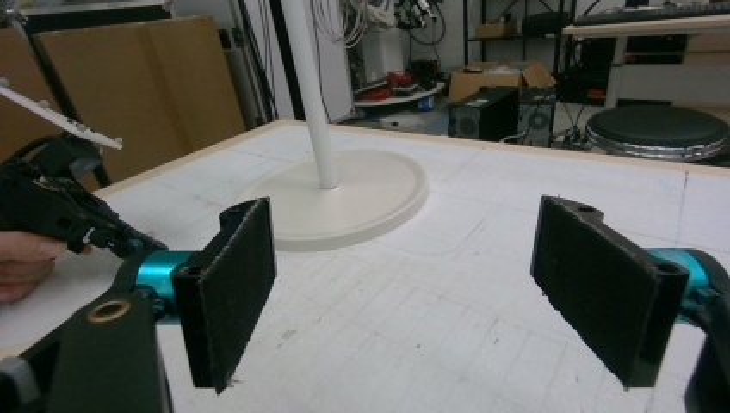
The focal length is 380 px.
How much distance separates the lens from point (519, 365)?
199 millimetres

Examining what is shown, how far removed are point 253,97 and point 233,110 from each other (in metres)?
0.18

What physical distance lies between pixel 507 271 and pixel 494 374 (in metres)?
0.09

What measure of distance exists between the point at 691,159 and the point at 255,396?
113.0 centimetres

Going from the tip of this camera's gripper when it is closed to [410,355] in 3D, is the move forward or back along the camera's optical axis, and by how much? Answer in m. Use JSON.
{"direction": "forward", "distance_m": 0.103}

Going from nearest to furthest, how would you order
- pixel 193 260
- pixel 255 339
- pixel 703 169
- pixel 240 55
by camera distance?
pixel 193 260
pixel 255 339
pixel 703 169
pixel 240 55

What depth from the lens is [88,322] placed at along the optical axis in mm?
58

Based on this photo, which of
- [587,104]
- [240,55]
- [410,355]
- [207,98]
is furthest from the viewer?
[587,104]

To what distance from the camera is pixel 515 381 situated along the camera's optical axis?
0.19 meters

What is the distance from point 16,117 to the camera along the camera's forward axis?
1468 millimetres

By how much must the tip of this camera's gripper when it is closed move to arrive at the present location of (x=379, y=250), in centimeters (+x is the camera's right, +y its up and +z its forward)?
(0.3, -3.0, 19.7)

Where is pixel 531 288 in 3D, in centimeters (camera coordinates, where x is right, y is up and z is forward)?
(11.0, -5.5, 24.8)

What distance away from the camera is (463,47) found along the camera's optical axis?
315.6cm

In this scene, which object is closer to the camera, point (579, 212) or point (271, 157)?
point (579, 212)

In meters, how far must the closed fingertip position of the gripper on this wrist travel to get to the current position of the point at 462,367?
0.13

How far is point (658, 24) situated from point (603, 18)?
237mm

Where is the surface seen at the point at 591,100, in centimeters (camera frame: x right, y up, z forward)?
(158.9, 73.8, 261.4)

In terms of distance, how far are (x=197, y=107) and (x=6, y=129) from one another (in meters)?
0.76

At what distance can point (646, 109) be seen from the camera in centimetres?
110.6

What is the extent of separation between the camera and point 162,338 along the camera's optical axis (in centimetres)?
25.3

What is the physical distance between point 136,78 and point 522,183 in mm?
1920

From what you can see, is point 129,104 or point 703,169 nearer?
point 703,169

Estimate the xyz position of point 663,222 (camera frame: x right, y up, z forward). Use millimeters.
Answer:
(232, -13, 288)

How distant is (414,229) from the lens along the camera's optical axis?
33.0cm

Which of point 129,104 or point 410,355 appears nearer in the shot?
point 410,355

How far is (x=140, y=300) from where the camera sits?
0.209 ft

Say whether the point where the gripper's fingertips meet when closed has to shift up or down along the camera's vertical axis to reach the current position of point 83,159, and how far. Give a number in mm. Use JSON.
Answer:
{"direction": "up", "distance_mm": 46}
